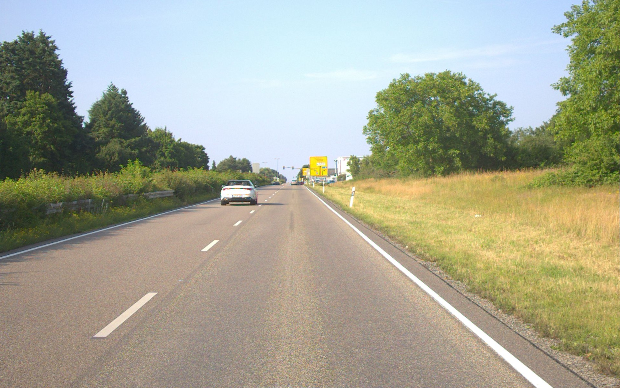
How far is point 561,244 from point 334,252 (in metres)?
6.11

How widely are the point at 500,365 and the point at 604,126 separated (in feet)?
142

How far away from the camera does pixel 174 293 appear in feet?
47.0

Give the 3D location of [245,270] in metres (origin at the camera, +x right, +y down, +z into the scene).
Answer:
(-1.00, 1.29, 17.91)

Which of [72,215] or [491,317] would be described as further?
[72,215]

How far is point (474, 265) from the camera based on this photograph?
19.6 meters

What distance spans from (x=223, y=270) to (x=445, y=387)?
33.4 feet

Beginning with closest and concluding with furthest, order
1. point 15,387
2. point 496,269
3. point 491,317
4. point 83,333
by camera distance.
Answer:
point 15,387
point 83,333
point 491,317
point 496,269

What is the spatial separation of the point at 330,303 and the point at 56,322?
3490mm

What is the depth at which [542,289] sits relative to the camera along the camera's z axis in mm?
15214

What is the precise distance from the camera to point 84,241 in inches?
1002

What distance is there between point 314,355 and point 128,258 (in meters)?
11.1

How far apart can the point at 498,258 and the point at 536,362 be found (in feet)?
36.9

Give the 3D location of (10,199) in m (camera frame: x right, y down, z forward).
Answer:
(-6.67, 0.20, 24.80)

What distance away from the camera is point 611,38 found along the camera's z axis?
51729mm

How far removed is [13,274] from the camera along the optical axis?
17.1 meters

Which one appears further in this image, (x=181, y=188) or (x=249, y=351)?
(x=181, y=188)

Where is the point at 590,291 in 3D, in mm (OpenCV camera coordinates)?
(3706, 1316, 14502)

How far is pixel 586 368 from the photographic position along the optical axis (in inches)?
363

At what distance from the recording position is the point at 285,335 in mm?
10664

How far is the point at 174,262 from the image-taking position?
19.4 metres

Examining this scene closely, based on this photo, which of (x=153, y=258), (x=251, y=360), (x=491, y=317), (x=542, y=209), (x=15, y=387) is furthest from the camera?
(x=542, y=209)

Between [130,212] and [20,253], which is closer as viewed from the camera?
[20,253]
